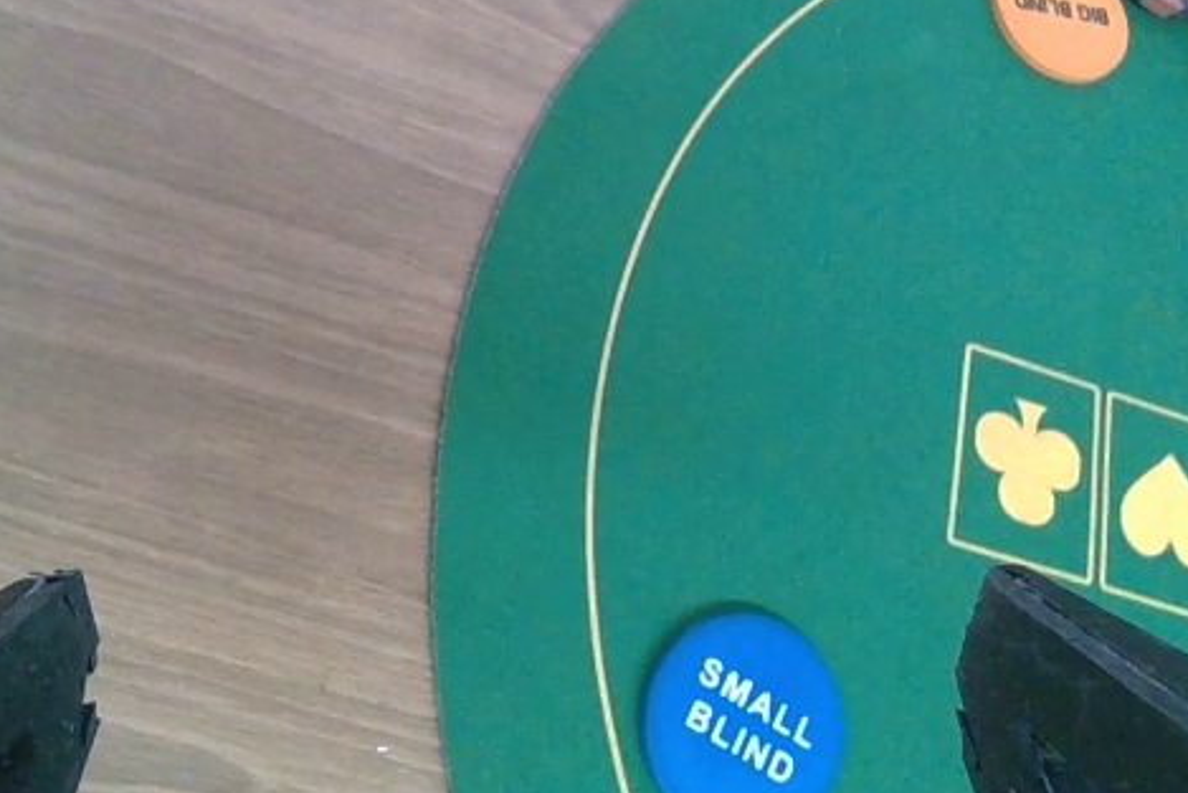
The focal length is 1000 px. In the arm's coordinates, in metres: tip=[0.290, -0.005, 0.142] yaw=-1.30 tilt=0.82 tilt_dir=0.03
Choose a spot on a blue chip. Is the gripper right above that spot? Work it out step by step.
Blue chip: pixel (740, 703)
Where the gripper would land: (372, 638)
Offset right in the image ~ 0.083 m
Offset up in the image ~ -0.015 m
Image right, in the arm's axes = (cos(yaw), sin(yaw)) = (cos(-1.30), sin(-1.30)) = (0.267, -0.964)
Image up, in the arm's axes = (-sin(yaw), cos(yaw)) = (0.964, 0.267)
Move = offset right * image right + offset up * image up = 0.083 * (0.267, -0.964) + (-0.015) * (0.964, 0.267) = (0.008, -0.084) m
Target = tip + move = (0.290, -0.005) + (0.008, -0.084) = (0.298, -0.089) m
Length of the move = sqrt(0.008**2 + (-0.084)**2) = 0.084 m
Lined up (within 0.02 m)? 0.084 >= 0.02, so no
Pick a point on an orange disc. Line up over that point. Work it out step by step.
Orange disc: pixel (1062, 16)
Where the gripper would land: (372, 638)
Offset right in the image ~ 0.211 m
Offset up in the image ~ 0.183 m
Image right, in the arm's axes = (cos(yaw), sin(yaw)) = (cos(-1.30), sin(-1.30)) = (0.267, -0.964)
Image up, in the arm's axes = (-sin(yaw), cos(yaw)) = (0.964, 0.267)
Move = offset right * image right + offset up * image up = 0.211 * (0.267, -0.964) + 0.183 * (0.964, 0.267) = (0.233, -0.155) m
Target = tip + move = (0.290, -0.005) + (0.233, -0.155) = (0.523, -0.160) m
Length of the move = sqrt(0.233**2 + (-0.155)**2) = 0.280 m
Lined up before the move (within 0.02 m)? 0.280 >= 0.02, so no
